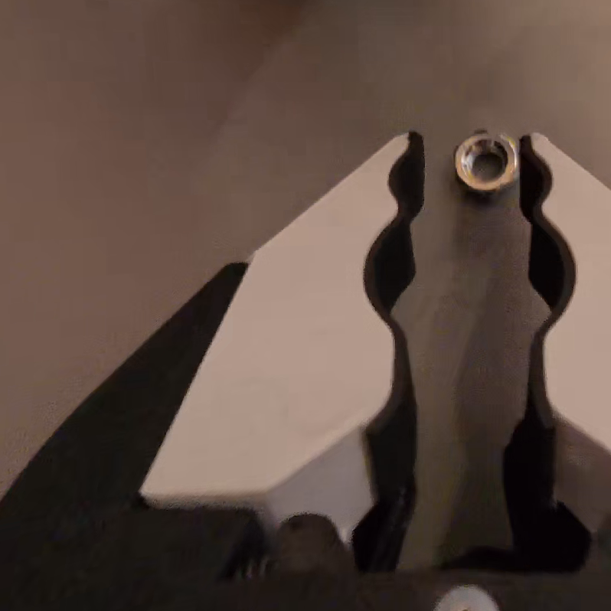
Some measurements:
For the surface at 178,64 versus the surface at 445,478, the deeper object is the surface at 178,64.
Comparing the surface at 1,25 and the surface at 557,21, the smaller distance from the camera belongs to the surface at 557,21.
From the viewpoint of this photo, the surface at 256,540 is 7.1 cm away.
The camera is separated from the surface at 214,596 by 6.0 cm.
